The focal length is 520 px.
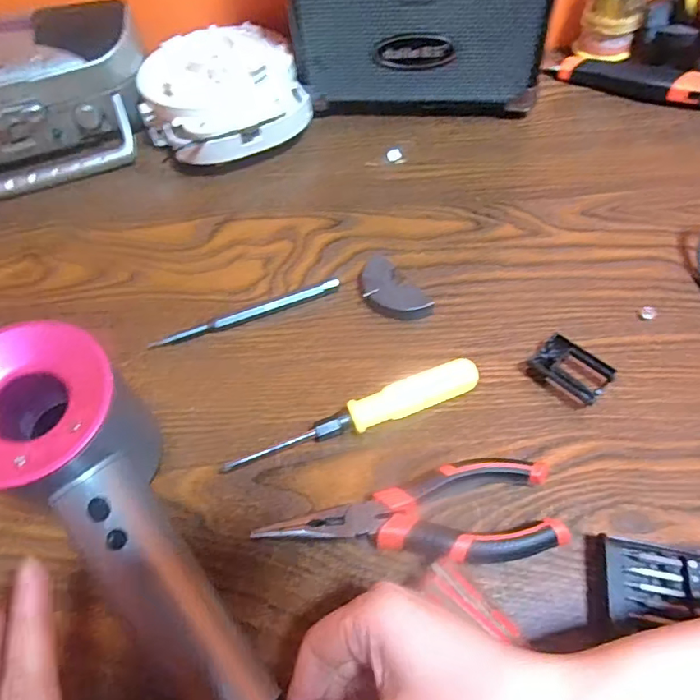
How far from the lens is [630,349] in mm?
331

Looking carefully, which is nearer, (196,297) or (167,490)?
(167,490)

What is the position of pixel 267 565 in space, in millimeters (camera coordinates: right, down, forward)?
(-44, 115, 276)

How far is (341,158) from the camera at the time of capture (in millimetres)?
449

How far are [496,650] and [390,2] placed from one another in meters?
0.44

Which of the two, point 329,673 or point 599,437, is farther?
point 599,437

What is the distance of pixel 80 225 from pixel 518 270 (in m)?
0.35

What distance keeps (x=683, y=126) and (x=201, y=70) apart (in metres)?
0.41

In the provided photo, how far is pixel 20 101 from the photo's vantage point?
420 mm

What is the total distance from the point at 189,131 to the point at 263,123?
0.199ft

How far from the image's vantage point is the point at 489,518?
0.923 feet

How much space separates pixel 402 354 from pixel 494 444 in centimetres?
8.2

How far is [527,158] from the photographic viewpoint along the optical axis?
0.43m

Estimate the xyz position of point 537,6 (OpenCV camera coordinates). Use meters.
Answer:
(0.142, -0.260, 0.388)

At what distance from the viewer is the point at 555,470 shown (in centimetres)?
29.2

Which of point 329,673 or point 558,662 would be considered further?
point 329,673

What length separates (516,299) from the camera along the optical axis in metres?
0.36

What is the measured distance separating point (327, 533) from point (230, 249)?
0.767ft

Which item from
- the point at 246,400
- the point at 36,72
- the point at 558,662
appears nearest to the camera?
the point at 558,662

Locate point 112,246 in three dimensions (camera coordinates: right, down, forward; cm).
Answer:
(-19.0, -8.2, 41.0)

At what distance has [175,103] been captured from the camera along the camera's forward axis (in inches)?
16.76

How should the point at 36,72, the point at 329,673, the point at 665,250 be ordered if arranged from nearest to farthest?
the point at 329,673 < the point at 665,250 < the point at 36,72

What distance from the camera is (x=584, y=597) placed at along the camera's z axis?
25.5cm
